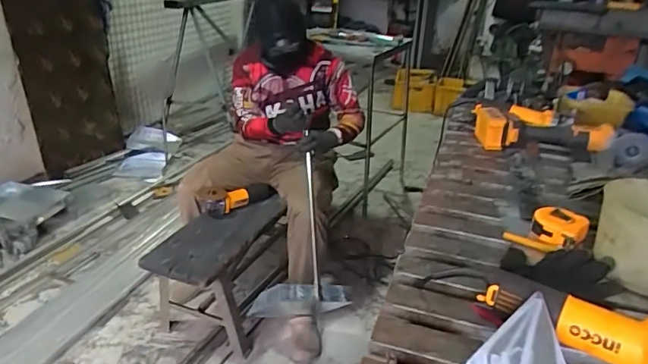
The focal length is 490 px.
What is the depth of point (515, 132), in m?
1.163
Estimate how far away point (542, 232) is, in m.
0.788
